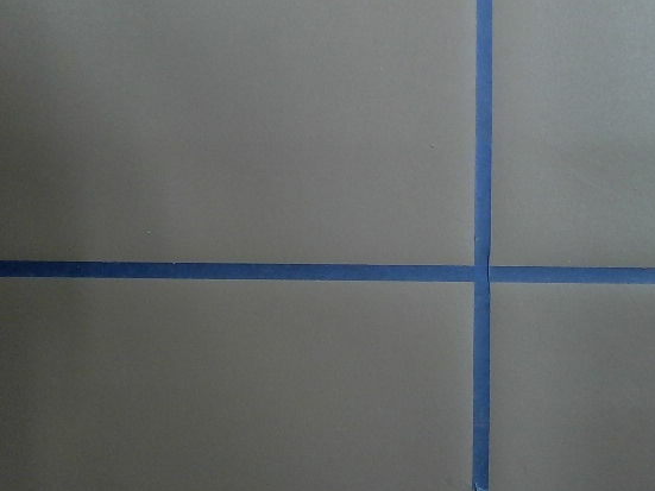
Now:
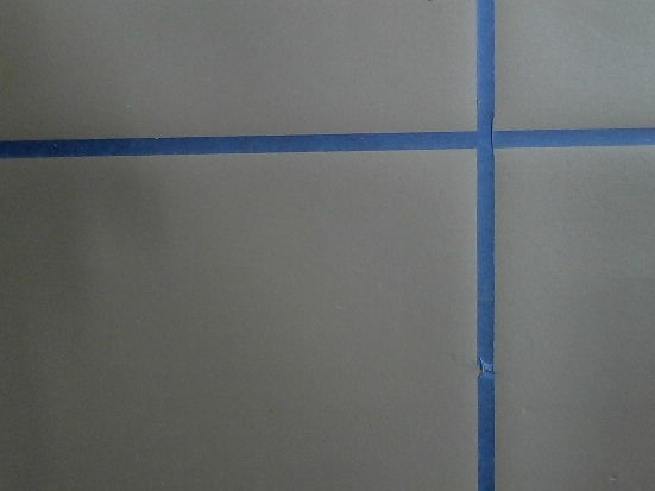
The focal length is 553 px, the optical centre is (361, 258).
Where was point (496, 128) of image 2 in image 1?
[492, 264]
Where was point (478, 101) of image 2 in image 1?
[476, 238]
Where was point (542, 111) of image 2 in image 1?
[536, 249]
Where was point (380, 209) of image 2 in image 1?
[382, 336]
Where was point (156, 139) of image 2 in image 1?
[173, 264]
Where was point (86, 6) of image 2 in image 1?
[115, 140]
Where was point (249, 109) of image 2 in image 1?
[261, 239]
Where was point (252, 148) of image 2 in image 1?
[263, 274]
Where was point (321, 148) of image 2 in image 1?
[327, 276]
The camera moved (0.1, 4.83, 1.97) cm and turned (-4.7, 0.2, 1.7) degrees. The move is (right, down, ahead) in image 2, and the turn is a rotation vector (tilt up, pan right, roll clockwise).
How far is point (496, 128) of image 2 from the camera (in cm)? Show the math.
In image 1: (492, 264)
Lens distortion: small
Without the rotation = (492, 264) rotated by (4.7, -0.2, -1.7) degrees = (490, 215)
Parallax in y = 215 - 128 = 87 px
Pixels from centre = 215 - 258 = -43 px
Depth = (focal length · move down - pixels from centre · move ahead) / parallax = (553 · 4.83 - (-43) · 1.97) / 87 = (2670.99 - (-84.71)) / 87 = 2755.7 / 87 = 31.7 cm
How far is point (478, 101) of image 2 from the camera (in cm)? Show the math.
In image 1: (476, 238)
Lens distortion: small
Without the rotation = (476, 238) rotated by (4.7, -0.2, -1.7) degrees = (473, 189)
Parallax in y = 189 - 101 = 88 px
Pixels from centre = 189 - 258 = -69 px
Depth = (focal length · move down - pixels from centre · move ahead) / parallax = (553 · 4.83 - (-69) · 1.97) / 88 = (2670.99 - (-135.93)) / 88 = 2806.92 / 88 = 31.9 cm
